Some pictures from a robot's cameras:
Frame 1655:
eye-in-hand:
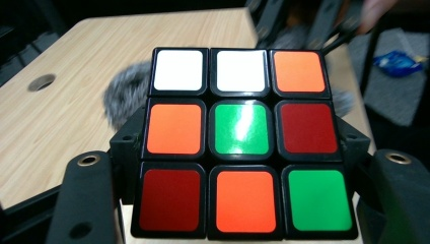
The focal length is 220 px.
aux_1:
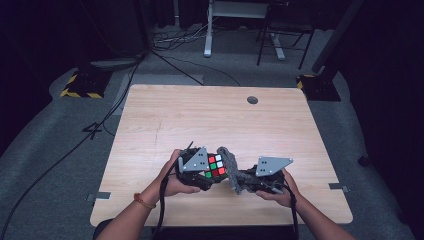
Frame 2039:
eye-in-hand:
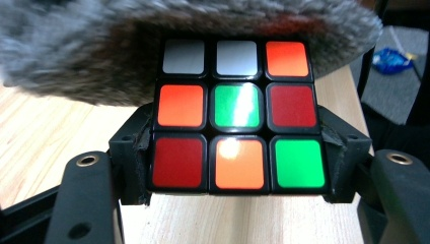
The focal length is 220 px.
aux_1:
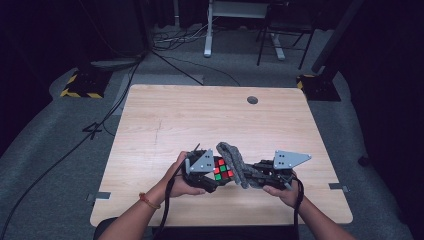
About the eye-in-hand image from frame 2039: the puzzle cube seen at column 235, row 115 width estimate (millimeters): 61
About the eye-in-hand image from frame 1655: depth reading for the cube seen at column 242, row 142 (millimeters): 72
